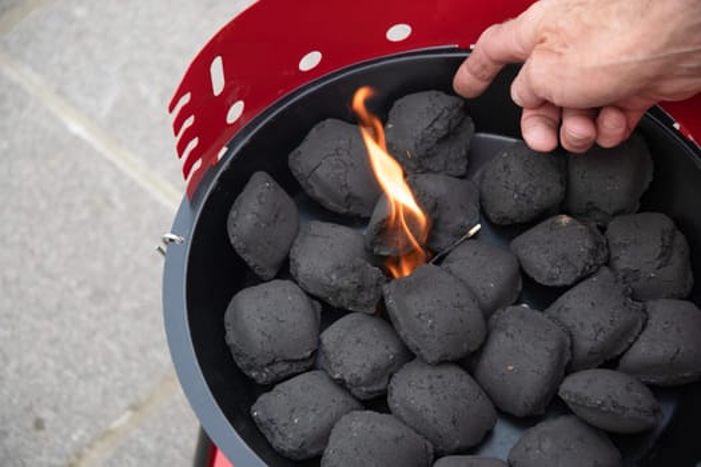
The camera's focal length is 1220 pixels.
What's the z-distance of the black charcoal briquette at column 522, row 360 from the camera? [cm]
About 63.0 cm
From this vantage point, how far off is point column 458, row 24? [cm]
About 72.1 cm
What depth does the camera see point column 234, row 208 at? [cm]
About 66.8 cm
